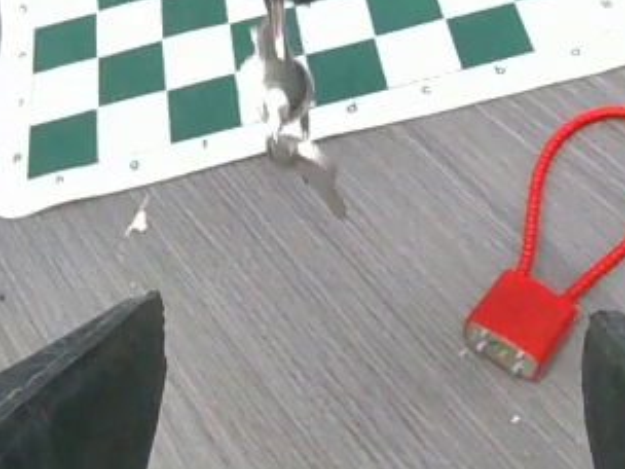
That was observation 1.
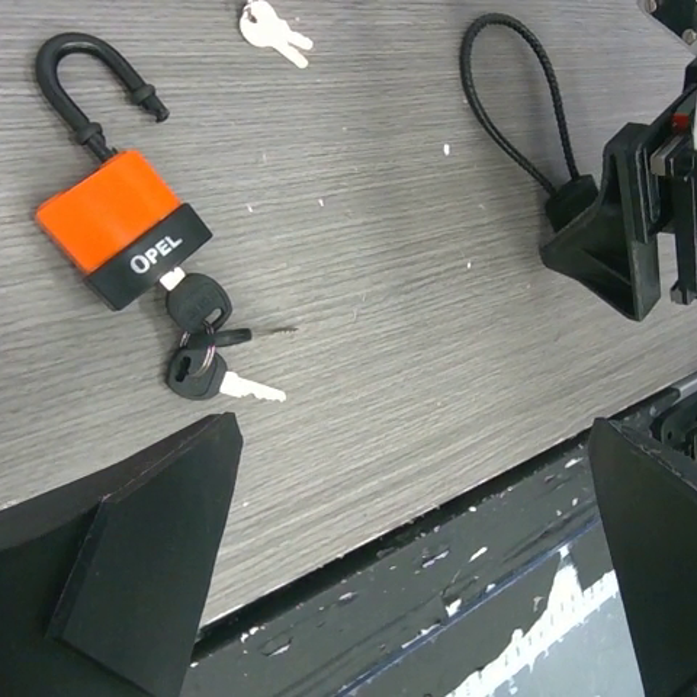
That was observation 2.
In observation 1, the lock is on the right.
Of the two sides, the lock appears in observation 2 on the left.
